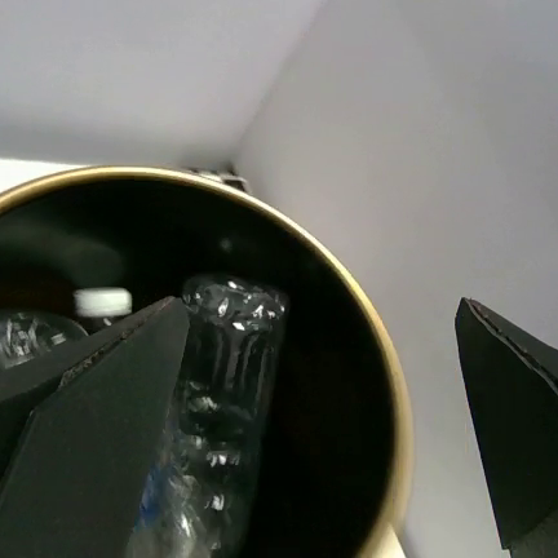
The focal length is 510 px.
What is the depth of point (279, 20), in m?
0.573
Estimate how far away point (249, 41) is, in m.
0.581
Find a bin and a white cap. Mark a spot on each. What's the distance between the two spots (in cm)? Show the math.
Bin: at (138, 229), depth ≈ 28.0 cm
White cap: at (92, 302), depth ≈ 29.0 cm
Offset across the image ≈ 5.2 cm
Depth offset = 29.0 - 28.0 = 1.0 cm
Distance = sqrt(offset across the image^2 + depth offset^2) = sqrt(5.2^2 + 1.0^2) = 5.3 cm
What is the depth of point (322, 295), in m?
0.299
